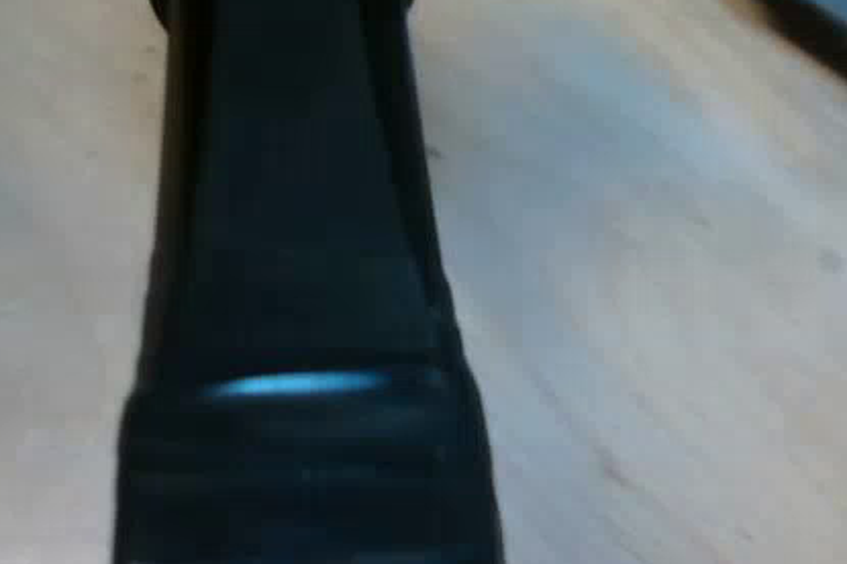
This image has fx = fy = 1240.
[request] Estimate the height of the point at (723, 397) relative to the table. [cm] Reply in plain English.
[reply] It's 0.0 centimetres up.
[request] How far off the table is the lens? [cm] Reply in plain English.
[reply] The camera is at 23.1 centimetres.
